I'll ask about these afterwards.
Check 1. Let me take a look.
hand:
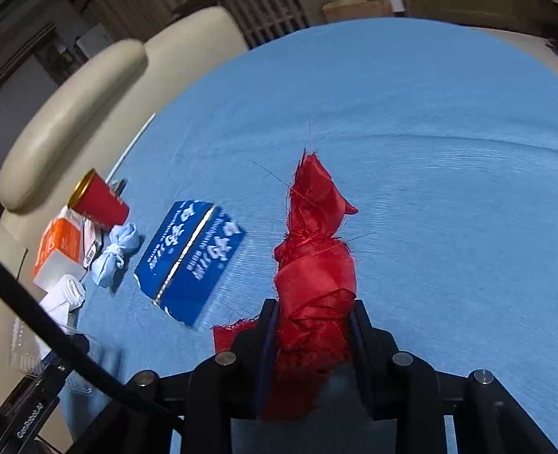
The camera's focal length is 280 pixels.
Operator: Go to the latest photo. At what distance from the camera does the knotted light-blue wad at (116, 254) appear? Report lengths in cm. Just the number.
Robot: 27.3
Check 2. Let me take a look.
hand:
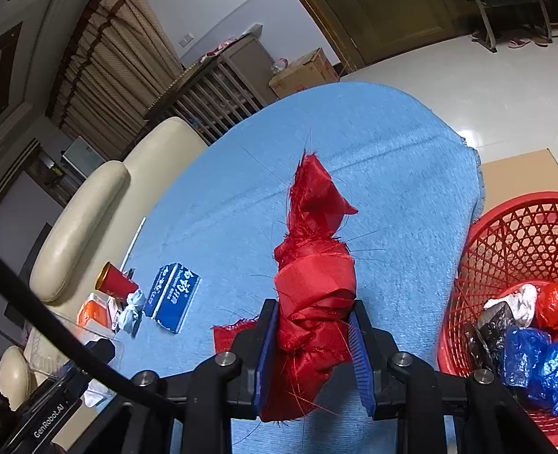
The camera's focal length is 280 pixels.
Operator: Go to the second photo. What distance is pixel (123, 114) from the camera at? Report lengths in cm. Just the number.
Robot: 313.6
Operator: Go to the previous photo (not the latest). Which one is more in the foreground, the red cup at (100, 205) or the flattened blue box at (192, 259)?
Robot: flattened blue box
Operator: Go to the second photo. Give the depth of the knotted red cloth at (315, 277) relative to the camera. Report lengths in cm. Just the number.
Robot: 10.7
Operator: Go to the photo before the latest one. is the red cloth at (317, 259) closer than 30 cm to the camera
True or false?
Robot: True.
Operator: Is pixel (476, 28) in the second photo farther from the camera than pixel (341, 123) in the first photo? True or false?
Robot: True.
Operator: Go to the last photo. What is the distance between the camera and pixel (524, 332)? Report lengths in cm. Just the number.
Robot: 16.1
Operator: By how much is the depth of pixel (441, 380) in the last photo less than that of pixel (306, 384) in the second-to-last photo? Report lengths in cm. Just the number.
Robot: 3.9
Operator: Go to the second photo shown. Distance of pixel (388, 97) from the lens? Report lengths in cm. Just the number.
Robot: 37.5
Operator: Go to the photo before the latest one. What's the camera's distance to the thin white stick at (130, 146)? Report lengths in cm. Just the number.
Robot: 55.8
